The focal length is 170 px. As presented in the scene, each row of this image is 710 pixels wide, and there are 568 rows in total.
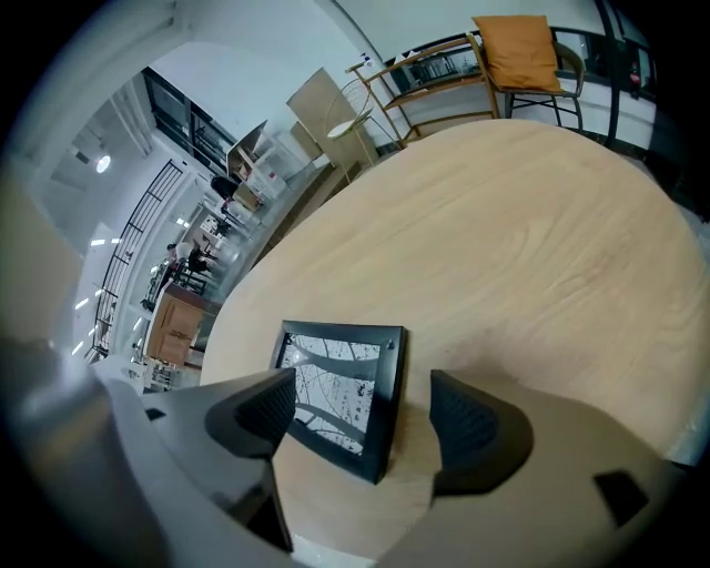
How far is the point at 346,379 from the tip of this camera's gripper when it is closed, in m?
0.024

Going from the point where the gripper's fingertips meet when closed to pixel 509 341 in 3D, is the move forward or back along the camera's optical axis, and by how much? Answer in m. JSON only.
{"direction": "back", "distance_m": 0.028}

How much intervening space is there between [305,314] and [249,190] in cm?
314.0

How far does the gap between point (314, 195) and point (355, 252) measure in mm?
1690

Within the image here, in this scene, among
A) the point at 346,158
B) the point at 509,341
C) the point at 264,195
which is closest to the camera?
the point at 509,341

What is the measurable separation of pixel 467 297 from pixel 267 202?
8.878ft

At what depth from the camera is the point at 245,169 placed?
81.20 inches

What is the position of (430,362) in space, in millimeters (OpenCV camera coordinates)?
(48, 50, 101)

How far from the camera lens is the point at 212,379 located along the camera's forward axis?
0.295 meters

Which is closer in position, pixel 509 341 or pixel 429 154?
pixel 509 341

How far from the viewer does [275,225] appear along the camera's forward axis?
1473 millimetres

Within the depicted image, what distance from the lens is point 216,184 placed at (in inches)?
138.42

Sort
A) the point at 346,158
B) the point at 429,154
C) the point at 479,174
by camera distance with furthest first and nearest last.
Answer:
the point at 346,158, the point at 429,154, the point at 479,174

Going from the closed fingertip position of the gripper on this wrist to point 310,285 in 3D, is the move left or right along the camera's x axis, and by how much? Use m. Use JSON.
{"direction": "left", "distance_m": 0.056}

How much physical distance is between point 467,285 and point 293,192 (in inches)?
84.29

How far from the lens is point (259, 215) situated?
196.0 cm

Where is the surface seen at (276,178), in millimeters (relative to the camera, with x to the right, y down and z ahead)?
(-1036, -1398, 1795)

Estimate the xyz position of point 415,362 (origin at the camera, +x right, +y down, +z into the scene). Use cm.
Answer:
(3.9, 5.1, 10.6)

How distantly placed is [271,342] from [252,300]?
15.2cm

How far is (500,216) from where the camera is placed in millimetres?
110

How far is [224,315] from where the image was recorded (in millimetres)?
401

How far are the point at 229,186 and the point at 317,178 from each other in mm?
4326

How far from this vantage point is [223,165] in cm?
327.3

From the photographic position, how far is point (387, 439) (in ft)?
0.286

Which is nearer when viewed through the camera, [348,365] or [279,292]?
[348,365]

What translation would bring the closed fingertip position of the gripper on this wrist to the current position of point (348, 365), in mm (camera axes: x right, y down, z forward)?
(0, 9, 19)
